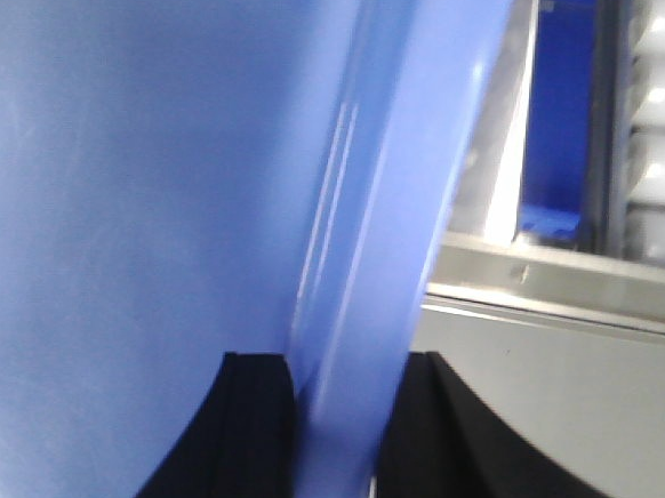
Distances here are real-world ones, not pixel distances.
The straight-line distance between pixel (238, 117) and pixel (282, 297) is 63 mm.
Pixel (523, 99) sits 236 mm from the camera.
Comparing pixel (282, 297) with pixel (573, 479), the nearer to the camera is pixel (573, 479).
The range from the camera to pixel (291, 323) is 173 mm.
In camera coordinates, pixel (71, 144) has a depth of 178 mm.
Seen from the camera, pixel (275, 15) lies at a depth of 186 mm.
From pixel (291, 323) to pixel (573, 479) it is 111 mm.
